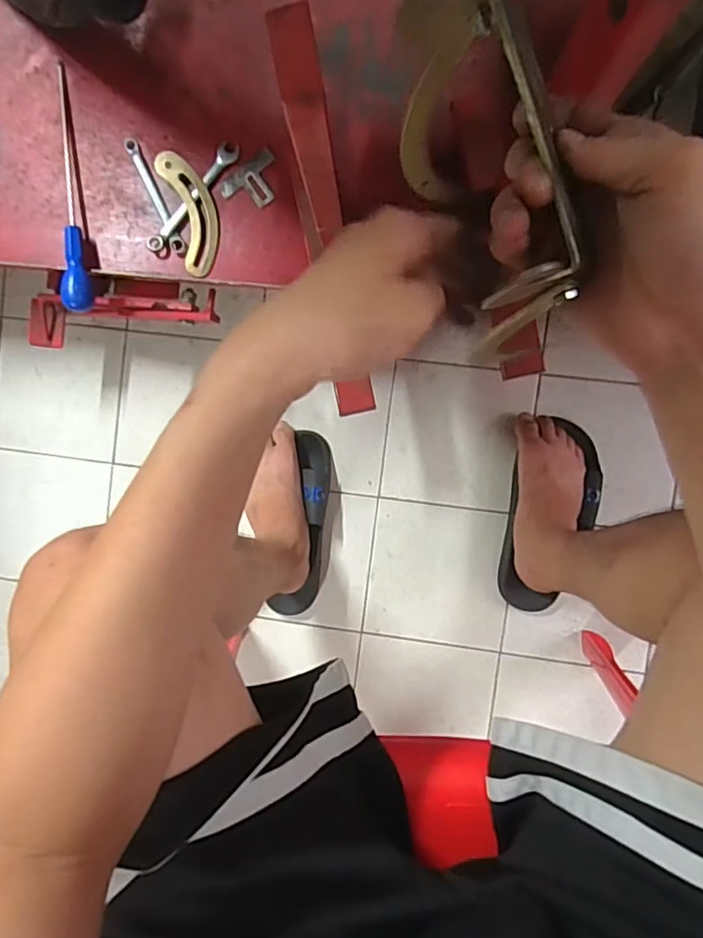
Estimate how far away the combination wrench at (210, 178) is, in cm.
63.1
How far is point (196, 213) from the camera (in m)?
0.631
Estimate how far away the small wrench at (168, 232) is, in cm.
63.6
